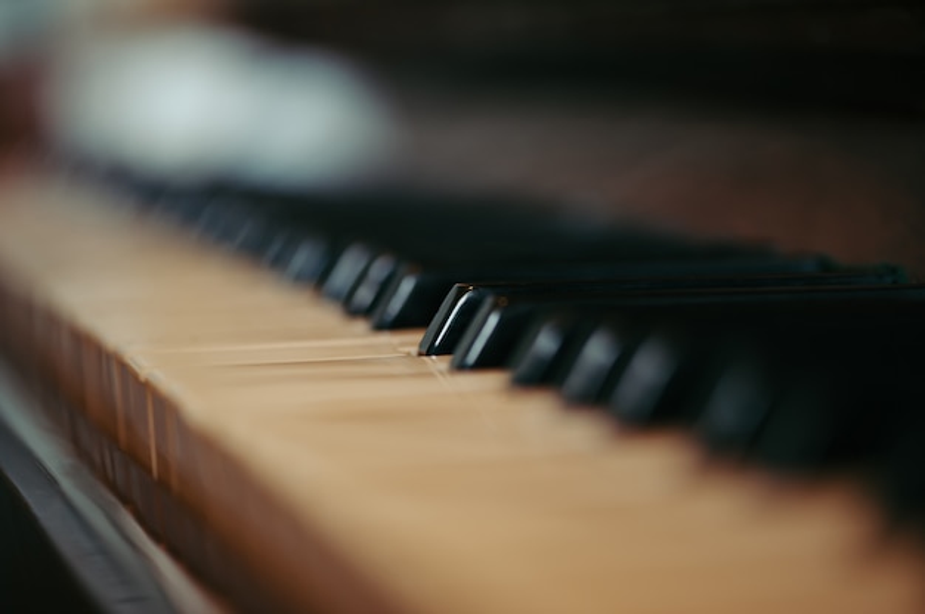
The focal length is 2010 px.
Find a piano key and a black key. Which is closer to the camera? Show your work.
Piano key: at (693, 297), depth ≈ 32.4 cm
Black key: at (436, 281), depth ≈ 37.0 cm
Compare the depths: 32.4 < 37.0
Answer: piano key
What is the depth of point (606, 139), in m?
0.470
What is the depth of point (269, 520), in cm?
27.0
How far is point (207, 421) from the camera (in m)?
0.295
